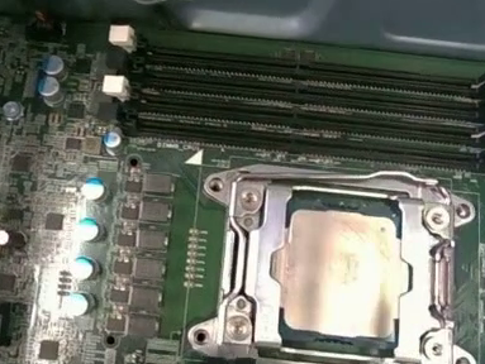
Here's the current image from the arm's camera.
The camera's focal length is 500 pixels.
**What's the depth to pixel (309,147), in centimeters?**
The camera is 19.6 cm from pixel (309,147).

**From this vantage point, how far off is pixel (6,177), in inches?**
It's about 7.2 in away.

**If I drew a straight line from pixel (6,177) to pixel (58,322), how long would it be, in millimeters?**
Straight line: 58 mm.

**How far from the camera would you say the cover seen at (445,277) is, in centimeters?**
Somewhere near 18.6 cm.

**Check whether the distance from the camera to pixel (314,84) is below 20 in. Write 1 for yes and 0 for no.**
1

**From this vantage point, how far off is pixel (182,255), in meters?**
That's 0.183 m.

